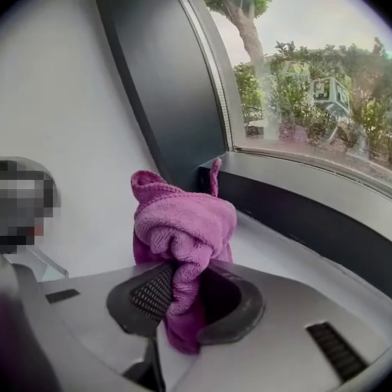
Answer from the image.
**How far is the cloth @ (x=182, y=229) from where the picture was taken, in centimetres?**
8 cm

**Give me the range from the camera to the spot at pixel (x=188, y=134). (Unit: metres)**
0.14 m

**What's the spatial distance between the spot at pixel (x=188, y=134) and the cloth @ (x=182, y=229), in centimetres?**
12 cm

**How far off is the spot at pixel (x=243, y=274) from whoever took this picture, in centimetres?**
6 cm

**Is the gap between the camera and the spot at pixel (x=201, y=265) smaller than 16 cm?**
yep

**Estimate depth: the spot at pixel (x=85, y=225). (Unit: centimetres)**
13 cm

